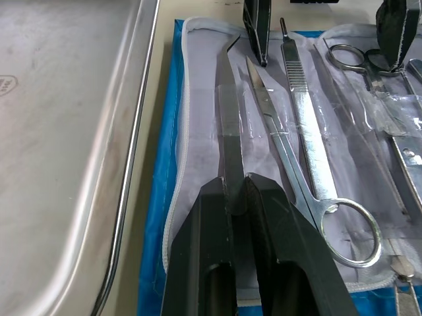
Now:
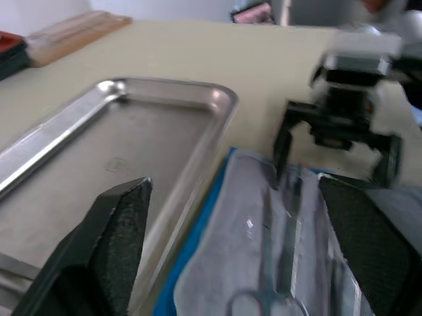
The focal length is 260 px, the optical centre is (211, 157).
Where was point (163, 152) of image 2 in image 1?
[71, 49]
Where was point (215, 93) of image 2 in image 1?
out of view
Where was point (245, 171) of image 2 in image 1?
[207, 47]
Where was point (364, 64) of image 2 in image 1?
out of view
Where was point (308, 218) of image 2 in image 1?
[315, 87]
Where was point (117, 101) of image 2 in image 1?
out of view
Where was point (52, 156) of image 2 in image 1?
out of view
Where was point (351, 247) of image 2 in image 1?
on the gripper
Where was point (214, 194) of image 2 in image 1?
[173, 84]
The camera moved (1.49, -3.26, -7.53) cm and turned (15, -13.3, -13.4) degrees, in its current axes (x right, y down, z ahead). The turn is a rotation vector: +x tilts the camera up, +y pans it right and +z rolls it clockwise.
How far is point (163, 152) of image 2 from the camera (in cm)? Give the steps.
Match in image 1: (71, 49)
Lens distortion: small
Without the rotation = (71, 49) rotated by (-15, 13.3, 13.4) degrees = (165, 109)
Shift in y = 109 - 152 = -43 px
Pixels from centre = 109 - 157 = -48 px
Depth = (focal length * move down - pixels from centre * move ahead) / shift = (260 * (-3.26) - (-48) * (-7.53)) / (-43) = (-847.6 - 361.44) / (-43) = -1209.04 / (-43) = 28.1 cm
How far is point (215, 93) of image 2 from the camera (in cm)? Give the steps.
Match in image 1: out of view, so can't triangulate
Depth by eye: about 33.2 cm
